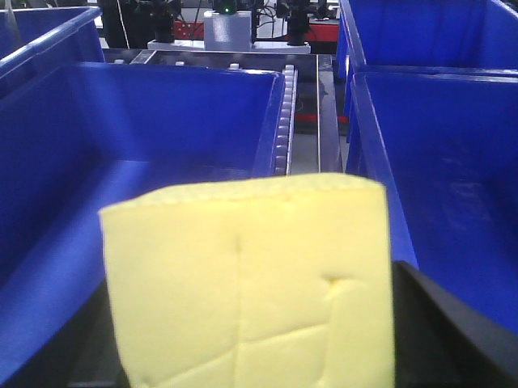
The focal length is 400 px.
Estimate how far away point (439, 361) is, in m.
0.08
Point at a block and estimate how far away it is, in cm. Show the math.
Location: (244, 234)
Edges: (109, 289), (391, 279)
Size in pixels = sqrt((391 - 109)^2 + (289 - 279)^2) = 282 px
Physical size ≈ 5.9 cm
Depth = focal length * physical size / size in pixels = 400 * 5.9 / 282 = 8.4 cm
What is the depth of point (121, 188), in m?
0.64
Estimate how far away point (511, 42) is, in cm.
73.8
